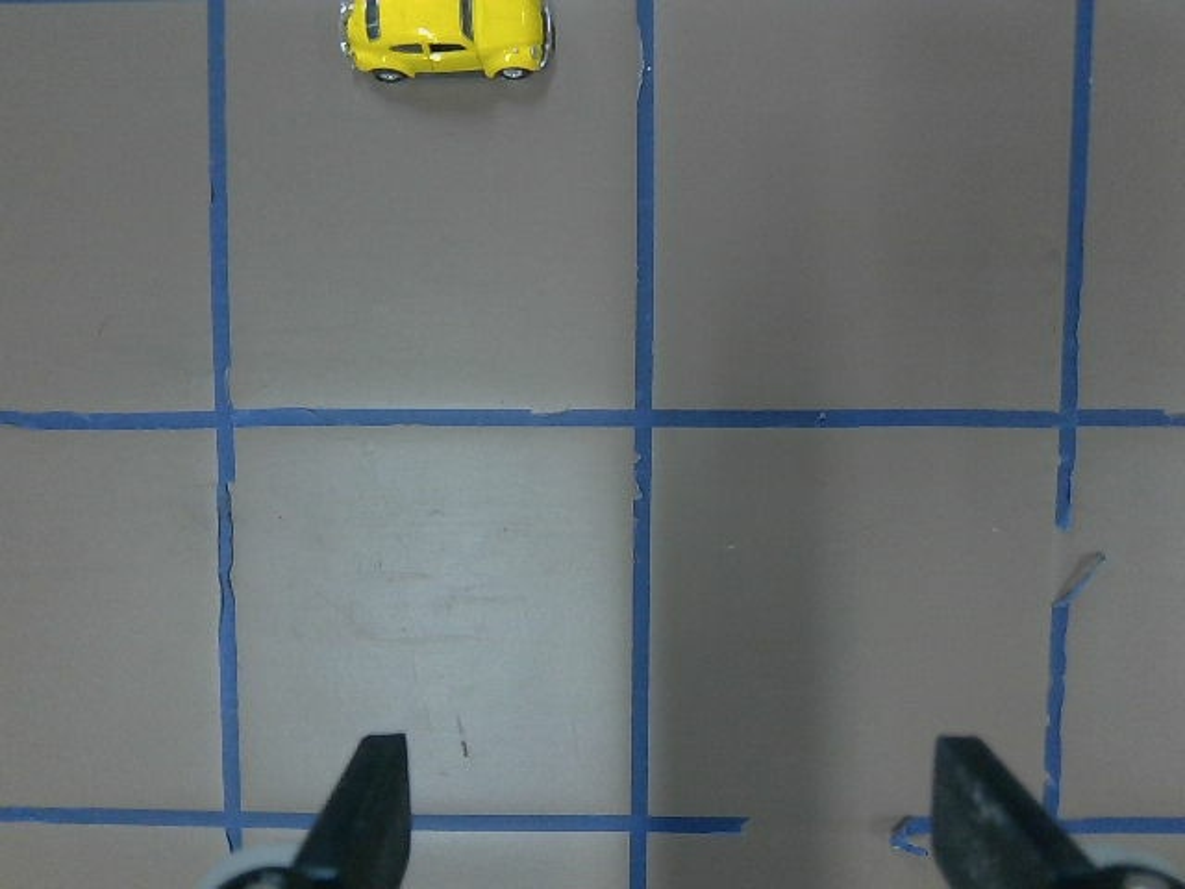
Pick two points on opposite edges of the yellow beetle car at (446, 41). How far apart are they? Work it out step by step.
Real size ≈ 11.6 cm
Endpoints: (341, 41), (552, 41)
Apparent size = 552 - 341 = 211 px
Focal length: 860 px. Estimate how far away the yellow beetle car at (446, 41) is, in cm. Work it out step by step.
Depth = focal length × real size / apparent size = 860 × 11.6 / 211 = 47.3 cm
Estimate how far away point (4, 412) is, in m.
0.498
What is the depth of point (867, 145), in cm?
48.3
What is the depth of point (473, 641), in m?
0.503
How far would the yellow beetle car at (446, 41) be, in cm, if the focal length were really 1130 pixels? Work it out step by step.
Depth = focal length × real size / apparent size = 1130 × 11.6 / 211 = 62.1 cm
